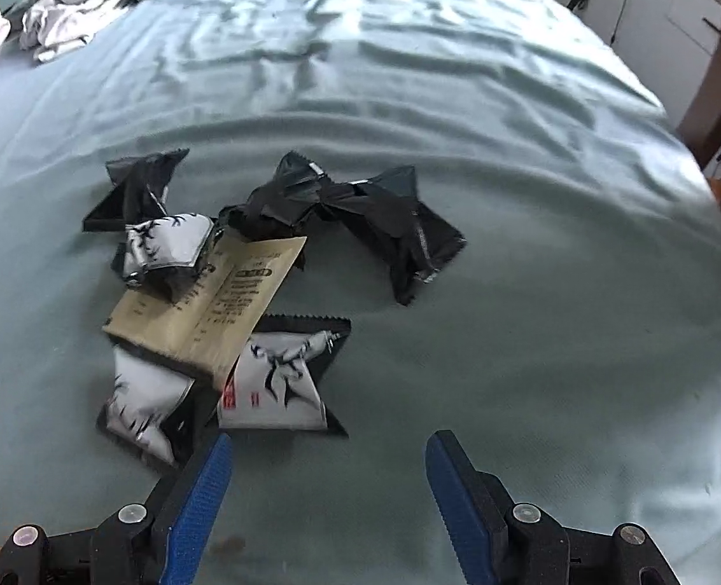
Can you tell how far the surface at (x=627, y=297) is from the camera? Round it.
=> 20 centimeters
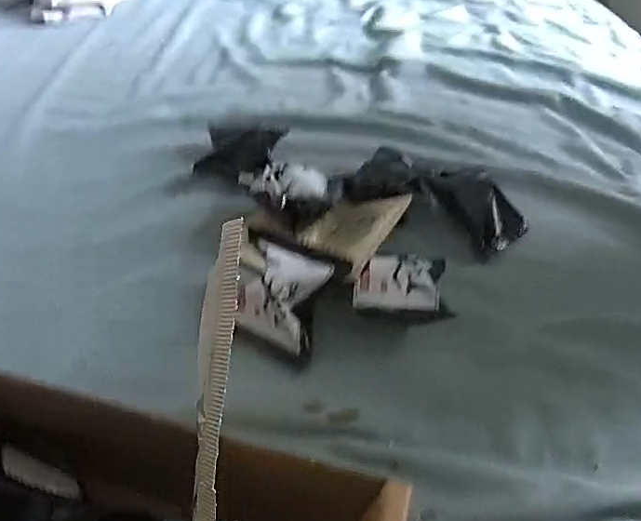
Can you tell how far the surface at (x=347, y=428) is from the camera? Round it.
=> 25 centimeters
